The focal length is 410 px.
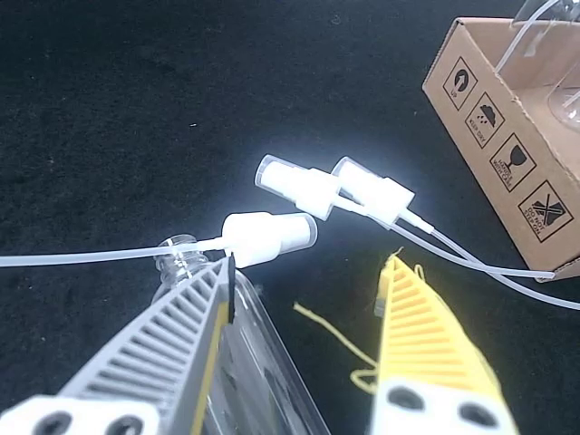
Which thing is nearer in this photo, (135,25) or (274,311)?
(274,311)

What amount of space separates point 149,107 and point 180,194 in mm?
69

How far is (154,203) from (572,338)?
21.2cm

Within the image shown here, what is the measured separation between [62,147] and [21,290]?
3.10 inches

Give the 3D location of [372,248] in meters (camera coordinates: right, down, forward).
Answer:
(0.047, 0.019, 0.212)

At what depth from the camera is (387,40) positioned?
12.95 inches

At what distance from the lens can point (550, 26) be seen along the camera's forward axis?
24.1cm

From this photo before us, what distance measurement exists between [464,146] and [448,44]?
0.061 meters

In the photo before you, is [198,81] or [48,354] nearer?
[48,354]

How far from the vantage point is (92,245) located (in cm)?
19.1

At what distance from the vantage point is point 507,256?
0.219 meters

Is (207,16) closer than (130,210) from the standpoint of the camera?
No

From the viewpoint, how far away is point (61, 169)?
0.694 feet

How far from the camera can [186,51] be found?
0.285 metres

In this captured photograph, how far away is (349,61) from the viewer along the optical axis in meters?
0.305

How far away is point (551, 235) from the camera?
0.199 metres

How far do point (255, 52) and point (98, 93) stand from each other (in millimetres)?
112

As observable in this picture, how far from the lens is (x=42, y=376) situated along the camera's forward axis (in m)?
0.165

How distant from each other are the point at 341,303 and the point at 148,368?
4.87 inches

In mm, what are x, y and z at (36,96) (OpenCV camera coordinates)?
(-142, -67, 240)

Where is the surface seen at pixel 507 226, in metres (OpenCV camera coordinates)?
(0.124, 0.008, 0.227)
